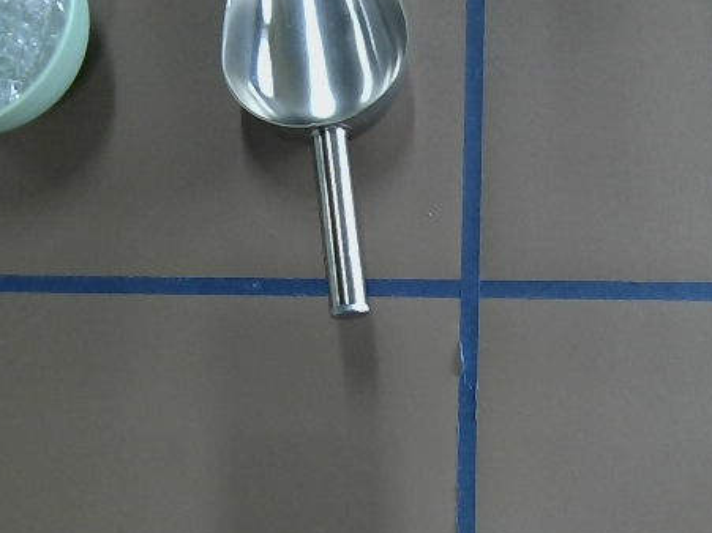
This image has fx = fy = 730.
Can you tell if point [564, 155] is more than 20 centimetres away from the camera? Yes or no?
yes
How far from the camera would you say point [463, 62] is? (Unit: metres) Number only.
0.409
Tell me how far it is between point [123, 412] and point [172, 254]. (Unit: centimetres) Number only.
9.2
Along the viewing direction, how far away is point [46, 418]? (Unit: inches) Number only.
16.5
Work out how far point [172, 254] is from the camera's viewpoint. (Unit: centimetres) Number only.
41.9
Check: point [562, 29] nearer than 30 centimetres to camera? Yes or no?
no
